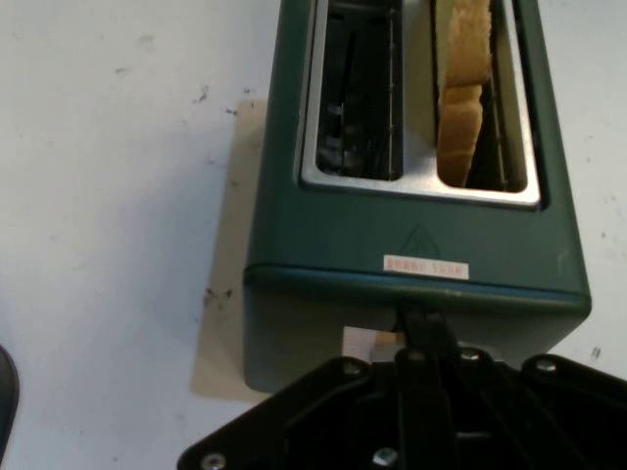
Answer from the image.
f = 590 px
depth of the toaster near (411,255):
0.21 m
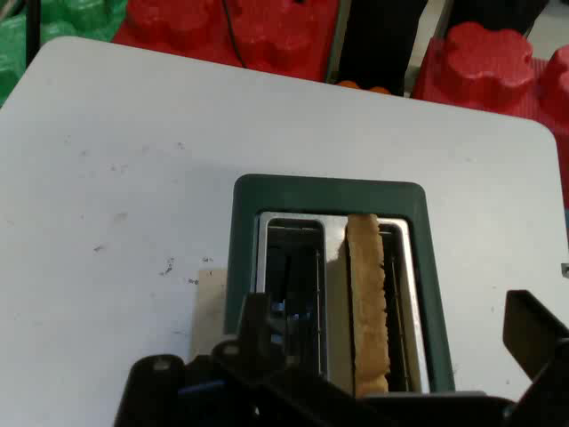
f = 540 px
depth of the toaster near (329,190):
0.35 m
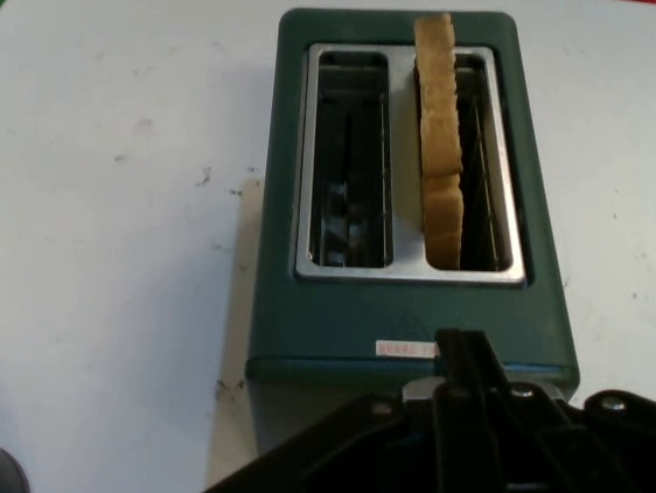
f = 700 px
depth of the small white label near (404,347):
0.27 m
